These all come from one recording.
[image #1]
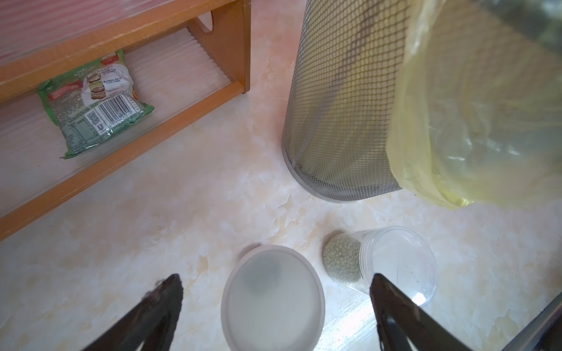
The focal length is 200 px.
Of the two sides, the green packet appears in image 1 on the left.
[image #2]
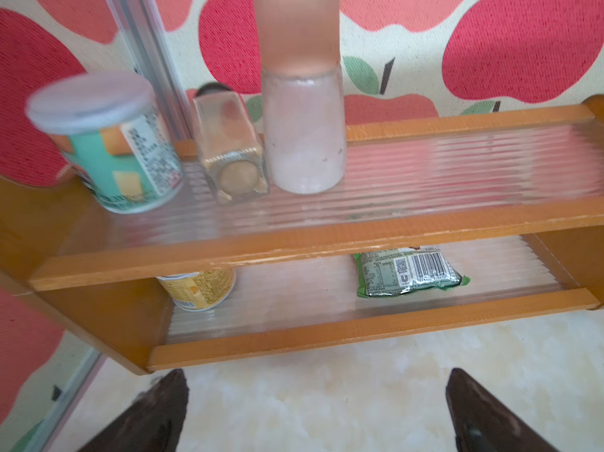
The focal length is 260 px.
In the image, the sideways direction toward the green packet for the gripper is right.
